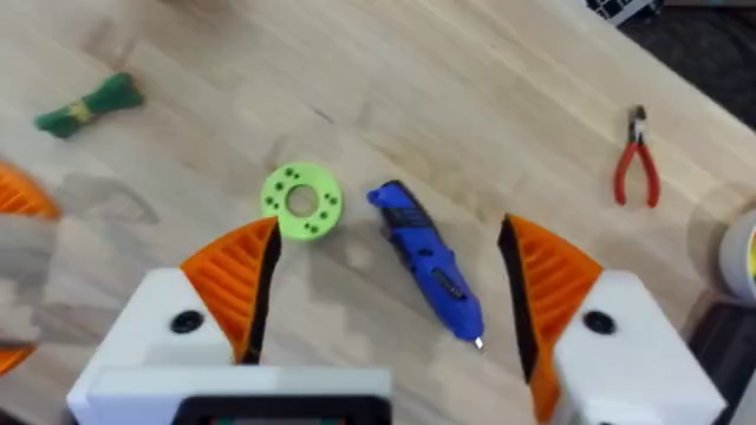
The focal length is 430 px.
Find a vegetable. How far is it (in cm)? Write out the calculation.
Location: (88, 105)
Opposite edges: (45, 130), (135, 85)
Span in pixels = √((135 − 45)² + (130 − 85)²) = 101 px
Real span ≈ 9.9 cm
Depth = focal length × real span ÷ span in pixels = 430 × 9.9 ÷ 101 = 42.1 cm
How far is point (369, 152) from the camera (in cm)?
50.9
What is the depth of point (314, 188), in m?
0.479
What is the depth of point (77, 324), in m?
0.459
